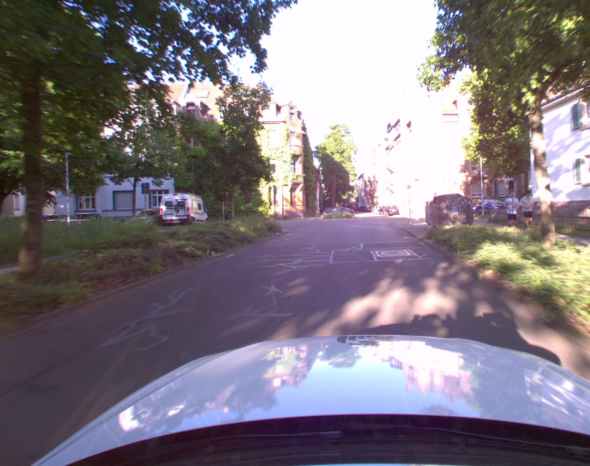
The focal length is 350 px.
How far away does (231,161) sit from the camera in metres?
18.4

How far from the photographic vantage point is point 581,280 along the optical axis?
3855mm

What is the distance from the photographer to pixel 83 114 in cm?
779

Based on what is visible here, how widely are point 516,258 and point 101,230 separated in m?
16.7

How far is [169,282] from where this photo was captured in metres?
8.37

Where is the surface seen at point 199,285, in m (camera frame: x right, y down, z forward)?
(-1.89, 1.05, 7.84)

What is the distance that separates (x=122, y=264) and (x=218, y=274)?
2163 millimetres

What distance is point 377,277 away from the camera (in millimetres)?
7276

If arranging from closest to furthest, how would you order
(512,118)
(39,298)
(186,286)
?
(39,298) → (186,286) → (512,118)

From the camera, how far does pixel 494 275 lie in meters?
6.08

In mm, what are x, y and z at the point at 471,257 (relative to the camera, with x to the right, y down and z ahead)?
(4223, 615, 7728)

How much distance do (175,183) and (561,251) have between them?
132 feet

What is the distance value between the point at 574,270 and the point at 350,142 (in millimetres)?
60465

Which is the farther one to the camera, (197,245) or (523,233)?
(197,245)

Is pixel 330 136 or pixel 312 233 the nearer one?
pixel 312 233

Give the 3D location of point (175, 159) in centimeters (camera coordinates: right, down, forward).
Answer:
(-983, -631, 3157)

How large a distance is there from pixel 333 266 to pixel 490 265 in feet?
12.6

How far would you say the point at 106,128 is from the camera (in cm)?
854

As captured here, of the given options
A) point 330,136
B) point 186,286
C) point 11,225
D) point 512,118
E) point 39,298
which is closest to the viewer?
point 39,298

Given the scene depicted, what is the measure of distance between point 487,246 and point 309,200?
43416 millimetres

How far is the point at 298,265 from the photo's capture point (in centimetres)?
926

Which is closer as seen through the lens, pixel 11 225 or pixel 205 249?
pixel 205 249

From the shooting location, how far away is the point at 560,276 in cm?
440
